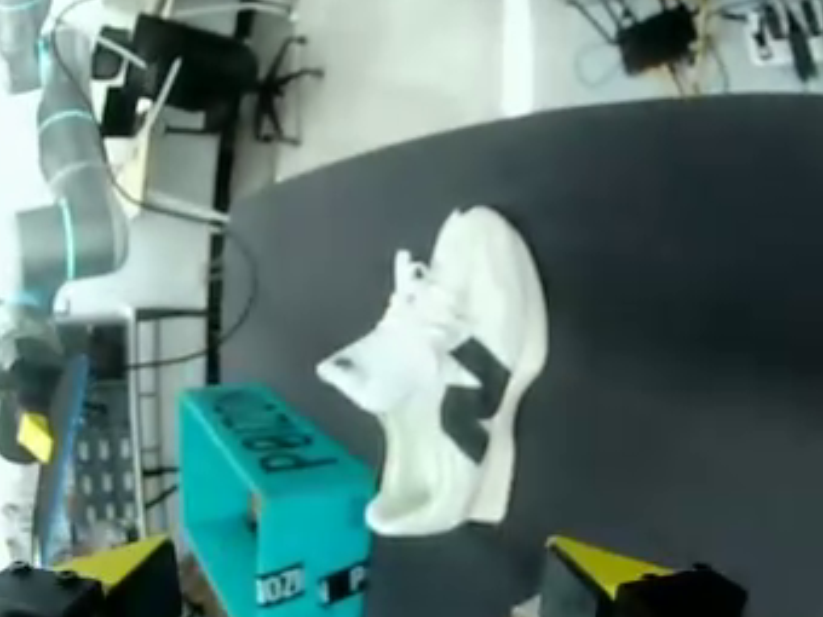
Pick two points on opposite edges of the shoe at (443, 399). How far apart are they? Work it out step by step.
True span ≈ 22.6 cm
Edges: (416, 261), (467, 517)
Span in the image = √((467 − 416)² + (517 − 261)²) = 261 px
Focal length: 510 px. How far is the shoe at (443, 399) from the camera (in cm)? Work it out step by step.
Depth = focal length × true span ÷ span in the image = 510 × 22.6 ÷ 261 = 44.2 cm
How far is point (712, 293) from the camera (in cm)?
28.7
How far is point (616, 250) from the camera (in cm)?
35.1
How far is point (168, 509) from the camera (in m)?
3.343
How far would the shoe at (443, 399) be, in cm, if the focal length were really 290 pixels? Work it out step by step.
Depth = focal length × true span ÷ span in the image = 290 × 22.6 ÷ 261 = 25.1 cm
